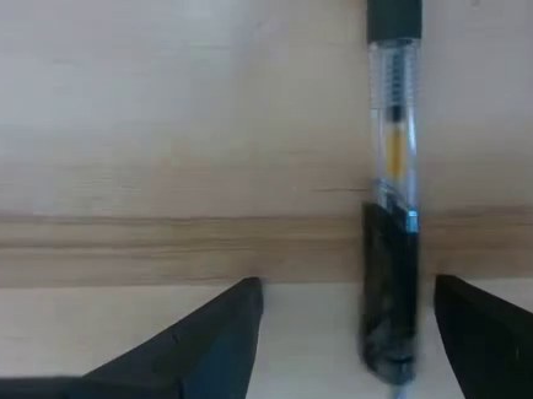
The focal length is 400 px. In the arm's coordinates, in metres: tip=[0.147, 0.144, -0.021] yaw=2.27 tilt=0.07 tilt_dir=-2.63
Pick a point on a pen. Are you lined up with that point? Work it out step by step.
Pen: pixel (389, 246)
Spot straight below the gripper: (348, 291)
Error right in the picture ≈ 0.009 m
Error up in the picture ≈ 0.015 m
Picture right, in the arm's axes = (cos(yaw), sin(yaw)) = (cos(2.27), sin(2.27)) = (-0.644, 0.765)
Picture up, in the arm's axes = (-sin(yaw), cos(yaw)) = (-0.765, -0.644)
Move = error right × picture right + error up × picture up = 0.009 × (-0.644, 0.765) + 0.015 × (-0.765, -0.644) = (-0.017, -0.003) m
Goal = tip + move = (0.147, 0.144) + (-0.017, -0.003) = (0.130, 0.141) m
Length of the move = √((-0.017)² + (-0.003)²) = 0.017 m
Lined up (within 0.02 m)? 0.017 < 0.02, so yes
